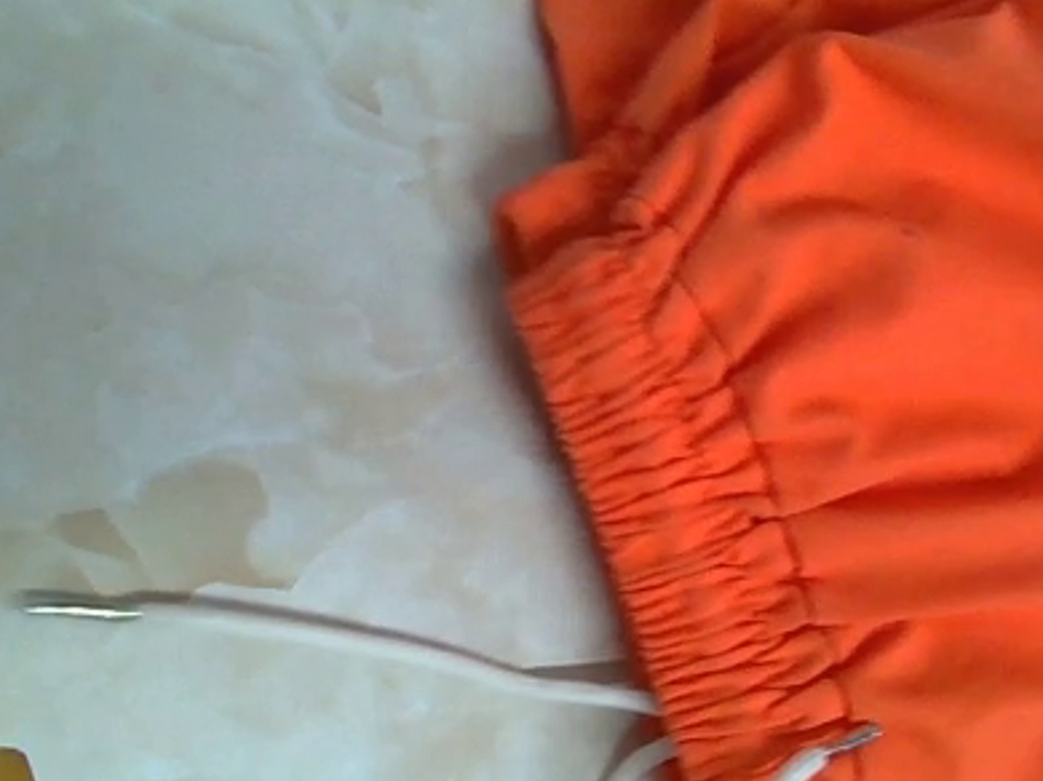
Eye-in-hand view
Input: How long do you think the red-orange waistband at (683,472) is? Round it. Answer in a sentence.
Output: The longest visible dimension of the red-orange waistband at (683,472) is 15 cm.
Input: How wide does the red-orange waistband at (683,472) measure? Round it. Answer in a sentence.
Output: The width of the red-orange waistband at (683,472) is 4 cm.
Input: Give me the range from the camera to the red-orange waistband at (683,472). Round it. Answer in a sentence.
Output: The camera sees the red-orange waistband at (683,472) at a depth of 24 cm.
